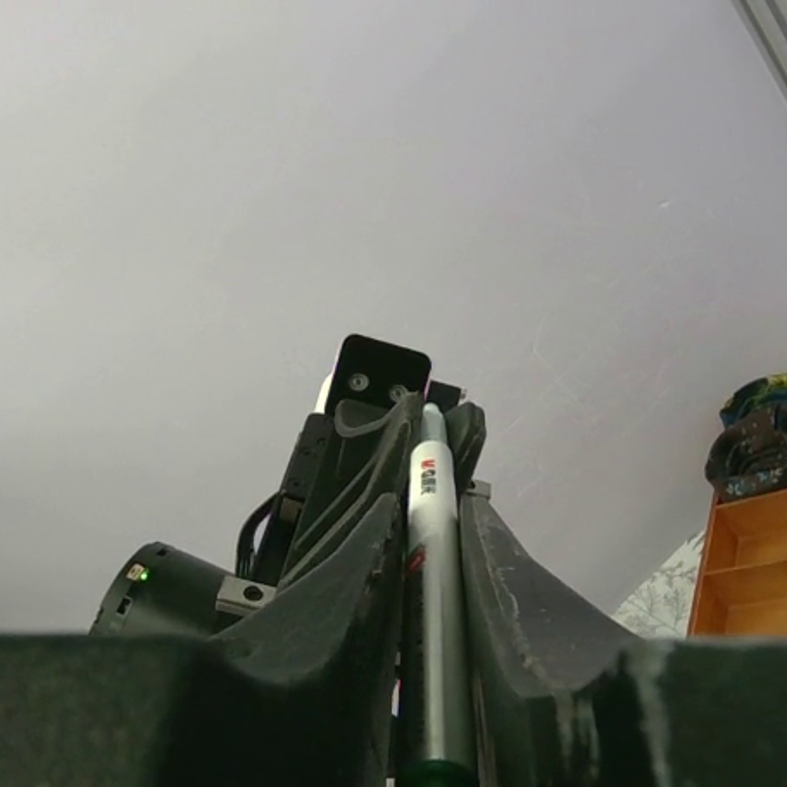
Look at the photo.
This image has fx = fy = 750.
To line the gripper up with the marker, it needs to move 0.1 cm right.
The marker has a depth from the camera of 8.9 cm.
